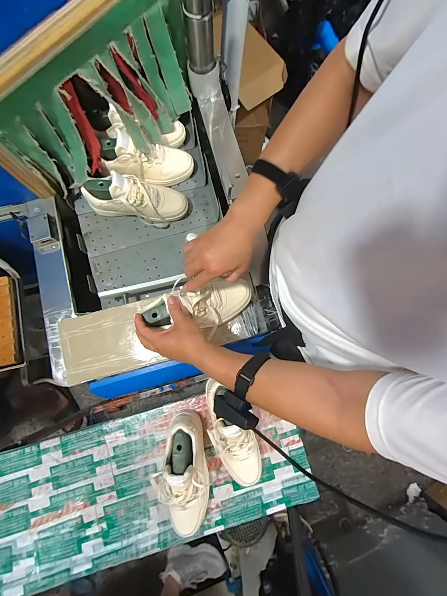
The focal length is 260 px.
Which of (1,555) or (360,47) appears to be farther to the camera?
(1,555)

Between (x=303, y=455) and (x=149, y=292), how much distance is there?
0.594 metres

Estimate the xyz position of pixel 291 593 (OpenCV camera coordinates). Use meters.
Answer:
(0.173, 0.754, 0.659)

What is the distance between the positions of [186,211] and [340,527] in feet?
5.101

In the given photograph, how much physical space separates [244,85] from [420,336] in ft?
3.983

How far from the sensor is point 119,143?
61.7cm

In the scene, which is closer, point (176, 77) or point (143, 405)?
point (176, 77)

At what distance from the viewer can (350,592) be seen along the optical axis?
100.6 centimetres

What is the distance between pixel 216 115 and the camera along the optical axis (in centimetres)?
72.4

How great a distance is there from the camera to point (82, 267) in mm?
797

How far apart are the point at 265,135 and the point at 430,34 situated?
4.618ft

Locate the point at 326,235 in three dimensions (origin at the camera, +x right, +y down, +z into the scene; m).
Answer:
(0.131, -0.079, 0.327)

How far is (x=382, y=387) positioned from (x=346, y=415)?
0.179 ft

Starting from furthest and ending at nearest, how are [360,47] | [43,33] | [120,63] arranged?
1. [120,63]
2. [43,33]
3. [360,47]

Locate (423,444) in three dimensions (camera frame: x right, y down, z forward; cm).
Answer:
(17.2, 12.6, 22.2)

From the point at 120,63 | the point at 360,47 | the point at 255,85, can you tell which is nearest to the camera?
the point at 360,47

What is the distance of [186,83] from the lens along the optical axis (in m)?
0.691

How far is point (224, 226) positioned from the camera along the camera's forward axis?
43.2 centimetres

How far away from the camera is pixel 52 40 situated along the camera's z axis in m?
0.459

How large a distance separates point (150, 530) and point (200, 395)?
327mm

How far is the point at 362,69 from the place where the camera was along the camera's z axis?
30.4cm

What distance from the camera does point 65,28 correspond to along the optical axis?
1.515ft

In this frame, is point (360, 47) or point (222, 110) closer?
point (360, 47)
